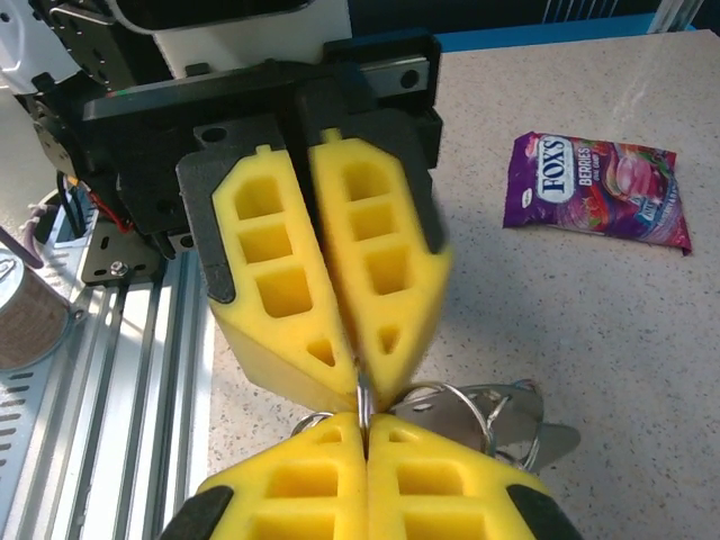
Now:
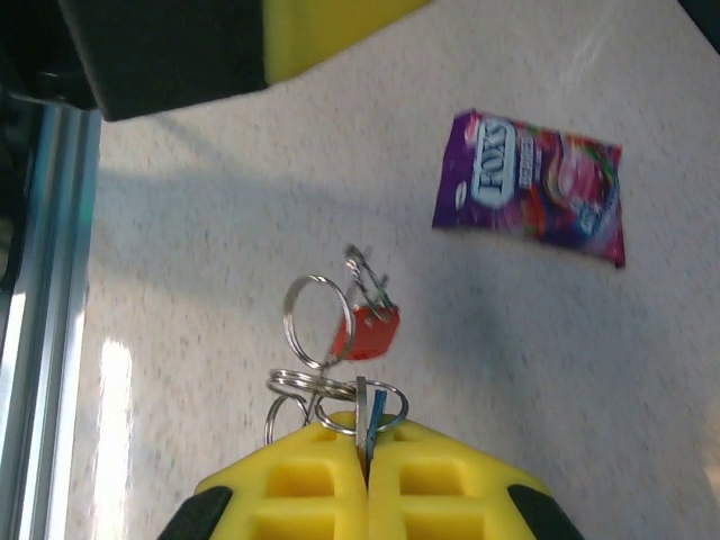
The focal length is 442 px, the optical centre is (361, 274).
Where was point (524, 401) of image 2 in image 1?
[605, 368]
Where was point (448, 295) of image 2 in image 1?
[523, 280]
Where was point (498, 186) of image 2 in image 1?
[561, 187]
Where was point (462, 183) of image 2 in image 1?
[528, 189]
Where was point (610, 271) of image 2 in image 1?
[678, 258]
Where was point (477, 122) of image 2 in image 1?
[536, 140]
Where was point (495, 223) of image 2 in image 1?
[561, 218]
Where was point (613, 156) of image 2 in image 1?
[668, 160]
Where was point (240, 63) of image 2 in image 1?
moved
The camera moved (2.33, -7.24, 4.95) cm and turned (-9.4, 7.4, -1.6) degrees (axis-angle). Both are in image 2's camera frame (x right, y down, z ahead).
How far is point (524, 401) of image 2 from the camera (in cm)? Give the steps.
In image 1: (605, 368)
Lens distortion: small
Corrected for the turn = (605, 368) rotated by (9.4, -7.4, 1.6) degrees = (529, 296)
Disparity in y = 296 − 401 = -105 px
Pixels from centre = 296 − 274 = 22 px
Depth = (focal length × move down − pixels from centre × move ahead) / disparity = (442 × (-7.24) − 22 × 4.95) / (-105) = (-3200.08 − 108.9) / (-105) = -3308.98 / (-105) = 31.5 cm
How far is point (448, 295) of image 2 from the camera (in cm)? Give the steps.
In image 1: (523, 280)
Lens distortion: small
Corrected for the turn = (523, 280) rotated by (9.4, -7.4, 1.6) degrees = (463, 212)
Disparity in y = 212 − 295 = -83 px
Pixels from centre = 212 − 274 = -62 px
Depth = (focal length × move down − pixels from centre × move ahead) / disparity = (442 × (-7.24) − (-62) × 4.95) / (-83) = (-3200.08 − (-306.9)) / (-83) = -2893.18 / (-83) = 34.9 cm
